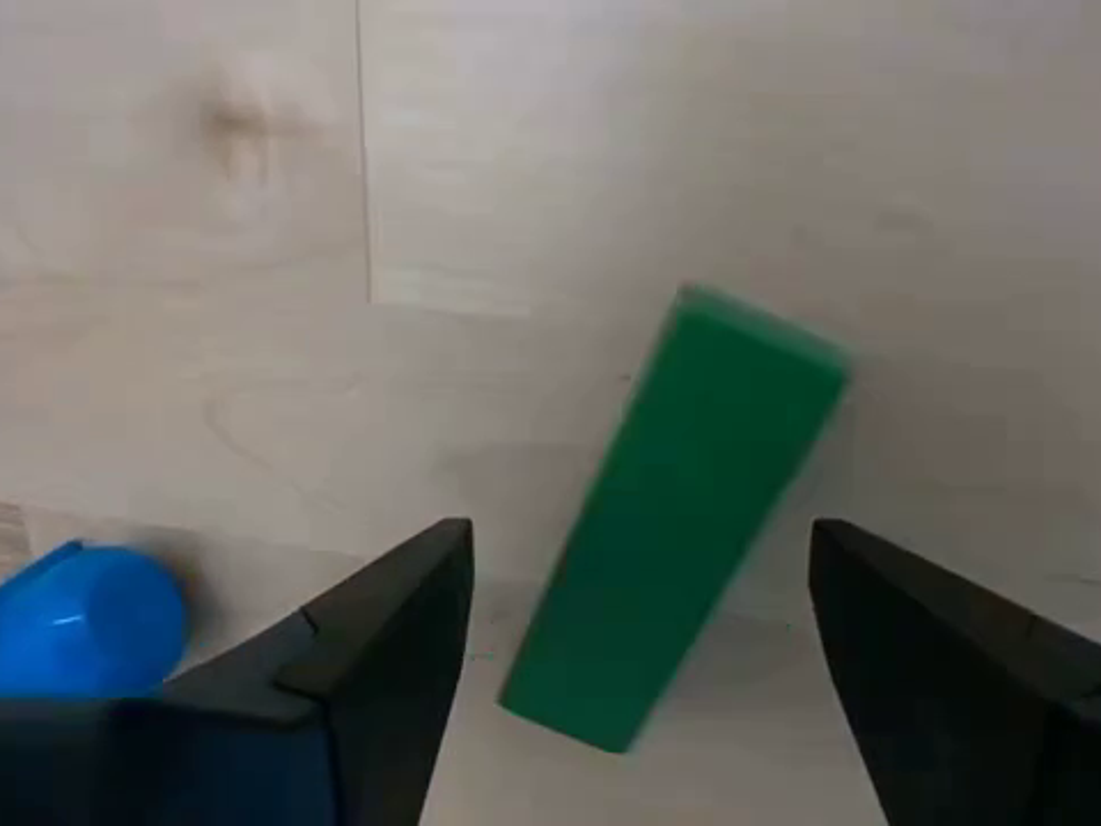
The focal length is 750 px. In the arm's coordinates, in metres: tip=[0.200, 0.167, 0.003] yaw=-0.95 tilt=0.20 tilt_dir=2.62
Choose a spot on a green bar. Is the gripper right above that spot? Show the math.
Green bar: at (680, 515)
Where the gripper would land: (645, 544)
Gap right in the picture ~ 0.005 m
Gap up in the picture ~ 0.006 m
Picture right, in the arm's axes = (cos(yaw), sin(yaw)) = (cos(-0.95), sin(-0.95)) = (0.582, -0.813)
Picture up, in the arm's axes = (-sin(yaw), cos(yaw)) = (0.813, 0.582)
Move = gap right * picture right + gap up * picture up = 0.005 * (0.582, -0.813) + 0.006 * (0.813, 0.582) = (0.008, -0.001) m
Target = tip + move = (0.200, 0.167) + (0.008, -0.001) = (0.208, 0.166) m
Distance to move = sqrt(0.008**2 + (-0.001)**2) = 0.008 m
Lined up (within 0.02 m)? 0.008 < 0.02, so yes
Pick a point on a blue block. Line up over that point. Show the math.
Blue block: at (30, 632)
Where the gripper would land: (645, 544)
Gap right in the picture ~ -0.098 m
Gap up in the picture ~ -0.021 m
Picture right, in the arm's axes = (cos(yaw), sin(yaw)) = (cos(-0.95), sin(-0.95)) = (0.582, -0.813)
Picture up, in the arm's axes = (-sin(yaw), cos(yaw)) = (0.813, 0.582)
Move = gap right * picture right + gap up * picture up = -0.098 * (0.582, -0.813) + (-0.021) * (0.813, 0.582) = (-0.074, 0.067) m
Target = tip + move = (0.200, 0.167) + (-0.074, 0.067) = (0.126, 0.234) m
Distance to move = sqrt((-0.074)**2 + 0.067**2) = 0.100 m
Already lined up (within 0.02 m)? 0.100 >= 0.02, so no
